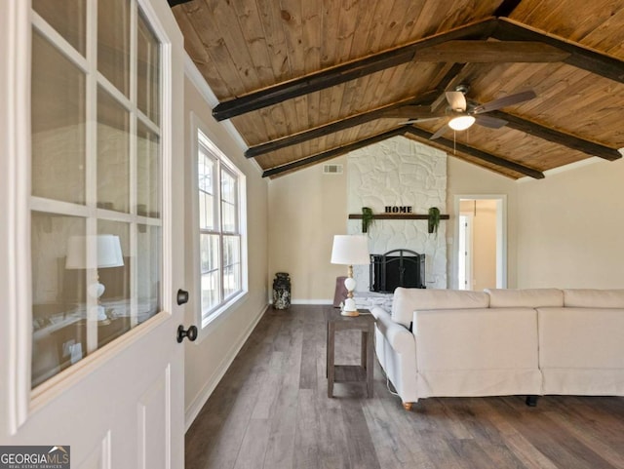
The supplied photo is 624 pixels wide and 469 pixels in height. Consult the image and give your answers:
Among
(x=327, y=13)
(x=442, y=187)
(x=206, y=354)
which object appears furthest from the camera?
(x=442, y=187)

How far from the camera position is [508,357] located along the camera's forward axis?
2416 mm

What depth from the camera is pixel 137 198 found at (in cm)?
106

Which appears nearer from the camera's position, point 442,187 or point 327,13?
point 327,13

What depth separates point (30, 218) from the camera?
60 centimetres

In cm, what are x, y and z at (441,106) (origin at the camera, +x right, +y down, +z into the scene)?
(159, -158, 402)

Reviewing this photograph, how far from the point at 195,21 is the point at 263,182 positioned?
13.0ft

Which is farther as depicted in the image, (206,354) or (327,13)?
(206,354)

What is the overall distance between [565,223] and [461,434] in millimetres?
4631

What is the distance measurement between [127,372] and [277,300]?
5.20 meters

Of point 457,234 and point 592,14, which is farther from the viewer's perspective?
point 457,234

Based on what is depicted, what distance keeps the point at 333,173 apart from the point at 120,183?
221 inches

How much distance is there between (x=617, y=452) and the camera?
1.93 m

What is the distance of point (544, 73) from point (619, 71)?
630 millimetres

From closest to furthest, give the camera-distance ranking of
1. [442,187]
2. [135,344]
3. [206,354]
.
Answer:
[135,344], [206,354], [442,187]

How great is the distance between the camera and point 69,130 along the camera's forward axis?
749mm

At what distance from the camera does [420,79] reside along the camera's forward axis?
387 centimetres

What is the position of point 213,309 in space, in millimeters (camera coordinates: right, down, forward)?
(-929, 705, 3059)

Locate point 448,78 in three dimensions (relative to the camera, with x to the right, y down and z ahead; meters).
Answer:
(1.64, -1.88, 3.93)

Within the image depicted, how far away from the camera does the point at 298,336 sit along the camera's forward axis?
4266 mm

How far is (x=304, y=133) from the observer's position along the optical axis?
4422mm

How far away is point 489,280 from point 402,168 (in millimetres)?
3668

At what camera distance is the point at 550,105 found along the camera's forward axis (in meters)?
3.89
